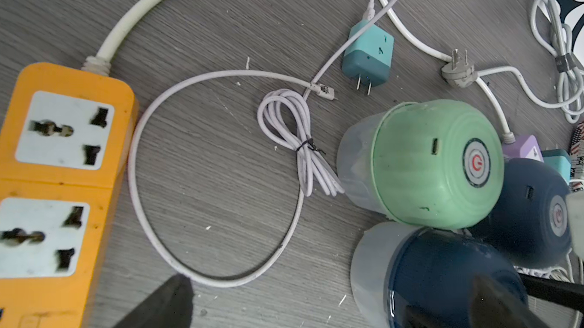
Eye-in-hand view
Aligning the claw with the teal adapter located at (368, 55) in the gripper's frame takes 1.6 inches to the right and 1.1 inches up.
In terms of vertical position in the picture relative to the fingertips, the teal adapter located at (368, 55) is further up.
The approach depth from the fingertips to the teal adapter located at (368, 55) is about 7.6 inches.
